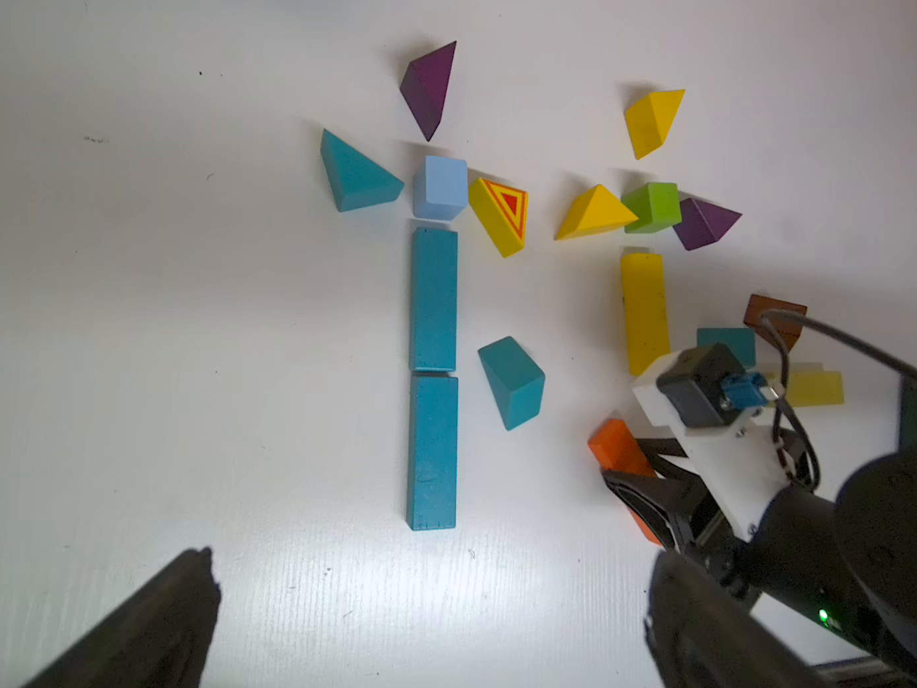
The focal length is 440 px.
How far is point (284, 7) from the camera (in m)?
0.30
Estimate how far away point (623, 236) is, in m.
0.37
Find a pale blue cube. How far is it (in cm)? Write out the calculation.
Location: (439, 189)
Edges: (414, 188), (467, 190)
Apparent size = √((467 − 414)² + (190 − 188)²) = 53 px
Actual size ≈ 3.5 cm
Distance = focal length × actual size / apparent size = 440 × 3.5 / 53 = 29.1 cm
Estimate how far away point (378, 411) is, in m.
0.29
